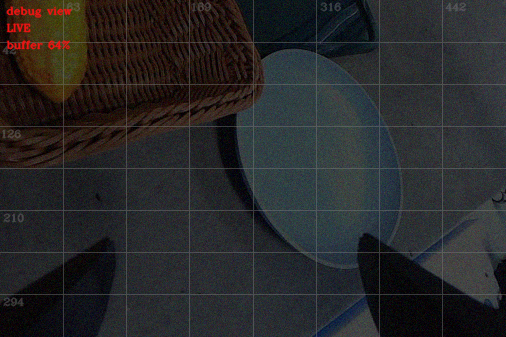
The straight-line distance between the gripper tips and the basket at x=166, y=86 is 21.8 cm.
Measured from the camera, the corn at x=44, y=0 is 23.9 cm away.
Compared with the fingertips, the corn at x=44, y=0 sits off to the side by 10.8 cm left.
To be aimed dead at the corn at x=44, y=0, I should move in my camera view up.
